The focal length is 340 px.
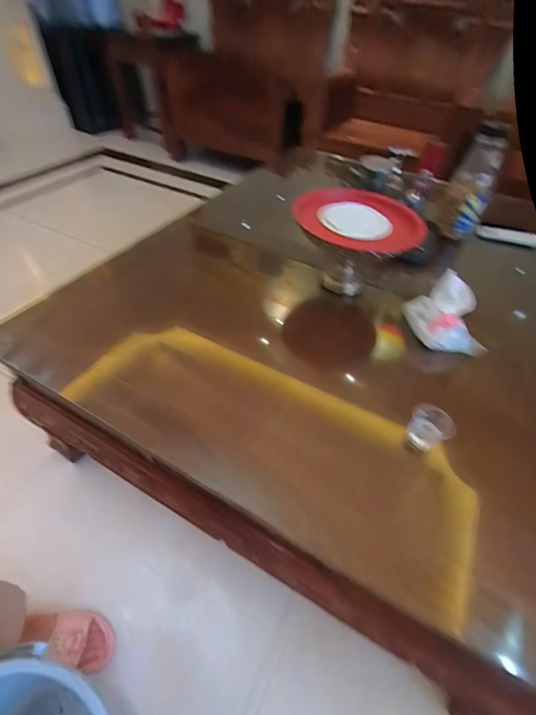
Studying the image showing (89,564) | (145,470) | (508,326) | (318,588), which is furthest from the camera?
(508,326)

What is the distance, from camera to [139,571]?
0.944 metres

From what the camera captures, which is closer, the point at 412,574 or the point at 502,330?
the point at 412,574

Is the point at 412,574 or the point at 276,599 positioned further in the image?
the point at 276,599

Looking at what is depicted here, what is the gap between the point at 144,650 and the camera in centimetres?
85.3

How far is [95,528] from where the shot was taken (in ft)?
3.171

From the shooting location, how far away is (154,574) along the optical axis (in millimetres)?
948

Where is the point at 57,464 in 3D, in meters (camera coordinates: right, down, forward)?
(-0.613, 0.311, 0.991)

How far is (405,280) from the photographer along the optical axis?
4.170 ft

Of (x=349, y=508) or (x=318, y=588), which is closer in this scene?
(x=349, y=508)

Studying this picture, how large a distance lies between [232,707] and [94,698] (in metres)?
0.440

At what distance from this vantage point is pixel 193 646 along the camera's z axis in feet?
2.812

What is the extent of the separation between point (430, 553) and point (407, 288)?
1.008m

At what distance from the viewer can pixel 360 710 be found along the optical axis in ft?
2.477

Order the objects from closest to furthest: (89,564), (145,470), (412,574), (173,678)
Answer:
1. (412,574)
2. (145,470)
3. (173,678)
4. (89,564)

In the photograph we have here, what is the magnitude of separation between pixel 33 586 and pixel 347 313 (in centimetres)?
106.1

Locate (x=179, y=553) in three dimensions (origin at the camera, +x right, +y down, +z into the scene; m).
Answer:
(-0.254, 0.563, 0.977)

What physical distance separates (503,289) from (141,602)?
4.639ft

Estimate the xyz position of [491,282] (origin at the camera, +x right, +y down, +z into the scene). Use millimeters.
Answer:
(757, -252, 1149)

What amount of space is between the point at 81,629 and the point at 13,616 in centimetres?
14.2

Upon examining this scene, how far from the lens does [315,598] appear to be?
0.632m

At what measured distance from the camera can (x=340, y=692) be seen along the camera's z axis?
766 millimetres

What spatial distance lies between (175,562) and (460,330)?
0.958 m
